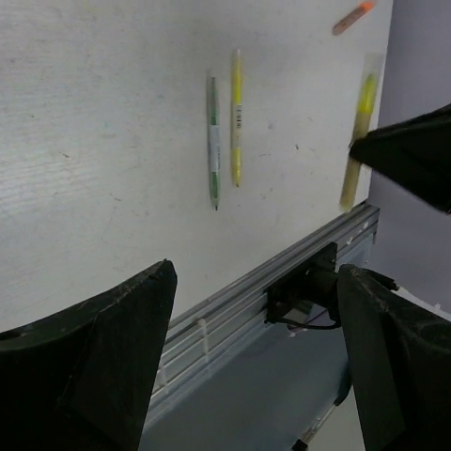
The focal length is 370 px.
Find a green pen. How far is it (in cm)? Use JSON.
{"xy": [211, 89], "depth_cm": 36.2}
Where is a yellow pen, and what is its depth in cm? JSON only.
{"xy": [236, 68], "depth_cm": 37.7}
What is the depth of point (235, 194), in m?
0.436
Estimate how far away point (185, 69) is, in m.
0.333
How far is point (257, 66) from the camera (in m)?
0.405
